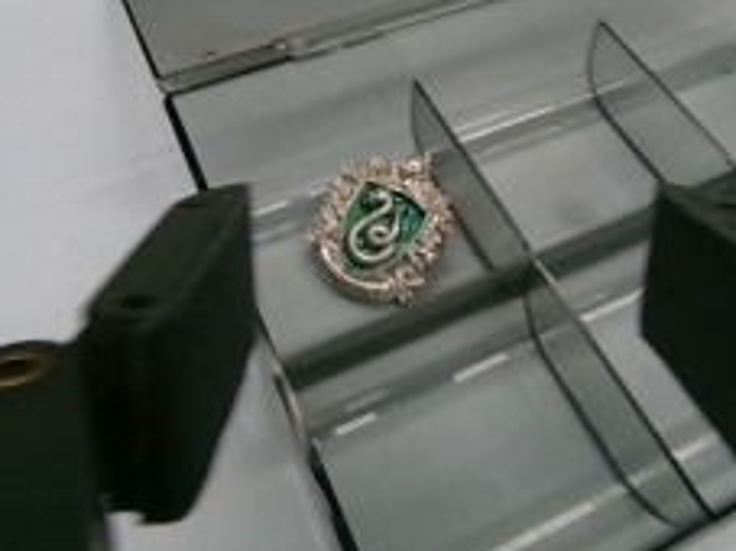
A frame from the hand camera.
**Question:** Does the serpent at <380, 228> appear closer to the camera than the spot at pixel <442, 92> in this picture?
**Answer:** Yes

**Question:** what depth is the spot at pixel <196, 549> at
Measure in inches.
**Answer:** 5.9

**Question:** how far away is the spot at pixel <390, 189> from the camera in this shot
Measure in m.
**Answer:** 0.179

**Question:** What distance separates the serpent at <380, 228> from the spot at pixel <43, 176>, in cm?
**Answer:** 9.8

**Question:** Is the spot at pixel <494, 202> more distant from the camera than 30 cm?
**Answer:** No

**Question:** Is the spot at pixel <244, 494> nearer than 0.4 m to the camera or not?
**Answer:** Yes

